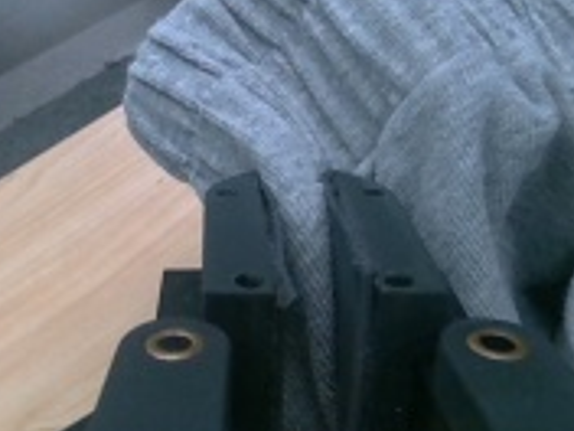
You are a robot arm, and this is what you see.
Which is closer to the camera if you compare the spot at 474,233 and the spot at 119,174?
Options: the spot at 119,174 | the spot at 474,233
the spot at 474,233
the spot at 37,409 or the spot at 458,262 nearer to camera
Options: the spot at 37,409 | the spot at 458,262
the spot at 458,262
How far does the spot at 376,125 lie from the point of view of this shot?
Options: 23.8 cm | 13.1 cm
13.1 cm
